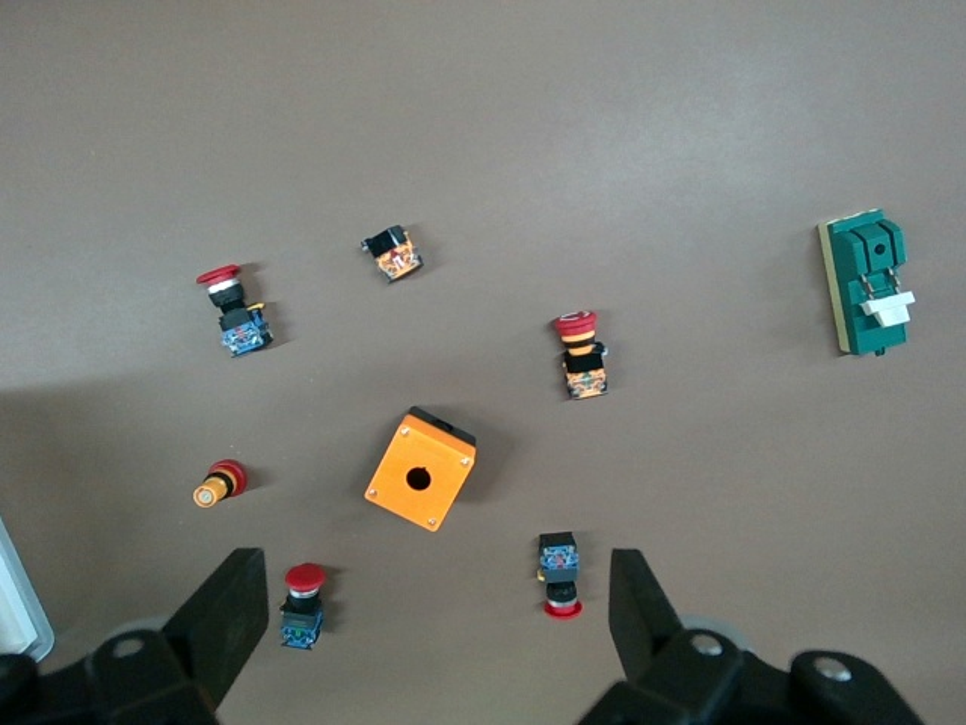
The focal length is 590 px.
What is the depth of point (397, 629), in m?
0.611
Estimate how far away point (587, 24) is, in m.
0.494
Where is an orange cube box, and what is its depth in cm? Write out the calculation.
Location: (424, 468)
Edge pixels: (399, 516), (447, 423)
Span in pixels = √((447 − 399)² + (516 − 423)²) = 105 px
Physical span ≈ 9.3 cm
Distance from the camera = focal length × physical span ÷ span in pixels = 590 × 9.3 ÷ 105 = 52.3 cm
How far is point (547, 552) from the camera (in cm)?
56.3
